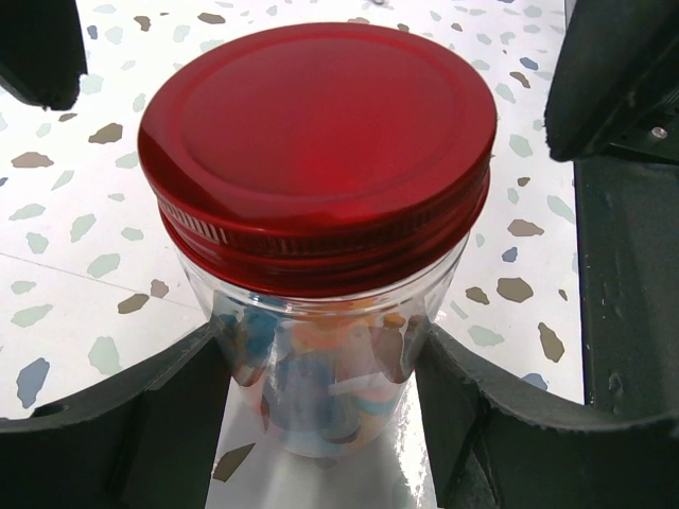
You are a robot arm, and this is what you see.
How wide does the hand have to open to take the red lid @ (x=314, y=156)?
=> 0.054 m
